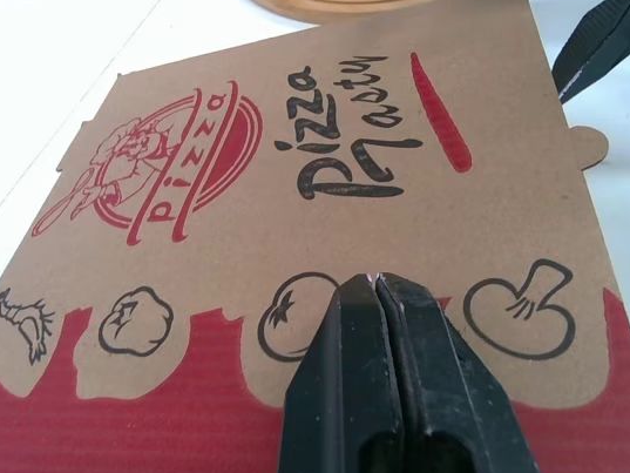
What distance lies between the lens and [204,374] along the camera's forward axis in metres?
0.107

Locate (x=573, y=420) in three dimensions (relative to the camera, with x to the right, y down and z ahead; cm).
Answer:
(4.6, 3.3, 7.9)

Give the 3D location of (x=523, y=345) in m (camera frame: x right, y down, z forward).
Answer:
(0.041, 0.022, 0.089)

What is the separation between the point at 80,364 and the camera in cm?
12.0

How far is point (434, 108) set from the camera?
5.55 inches

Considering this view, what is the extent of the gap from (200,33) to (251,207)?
0.223 meters

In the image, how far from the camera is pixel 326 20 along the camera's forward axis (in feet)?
0.983

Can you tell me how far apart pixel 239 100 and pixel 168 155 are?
0.034 m

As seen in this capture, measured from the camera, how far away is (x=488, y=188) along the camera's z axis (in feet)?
0.378

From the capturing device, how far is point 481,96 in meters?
0.137

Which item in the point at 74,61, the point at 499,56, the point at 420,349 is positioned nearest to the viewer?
the point at 420,349

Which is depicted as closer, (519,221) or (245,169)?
(519,221)

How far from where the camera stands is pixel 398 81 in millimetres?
154

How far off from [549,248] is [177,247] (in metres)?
0.099

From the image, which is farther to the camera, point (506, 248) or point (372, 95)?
point (372, 95)

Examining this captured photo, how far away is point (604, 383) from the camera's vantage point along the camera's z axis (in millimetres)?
81

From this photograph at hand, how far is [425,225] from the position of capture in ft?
0.374

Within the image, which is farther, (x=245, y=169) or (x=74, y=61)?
(x=74, y=61)

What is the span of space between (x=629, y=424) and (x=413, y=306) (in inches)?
1.74

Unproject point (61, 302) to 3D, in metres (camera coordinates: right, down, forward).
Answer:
(-0.074, 0.019, 0.136)

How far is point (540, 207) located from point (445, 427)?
0.232 ft

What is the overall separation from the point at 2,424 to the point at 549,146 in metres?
0.156

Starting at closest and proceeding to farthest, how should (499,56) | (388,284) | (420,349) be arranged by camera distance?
(420,349) → (388,284) → (499,56)
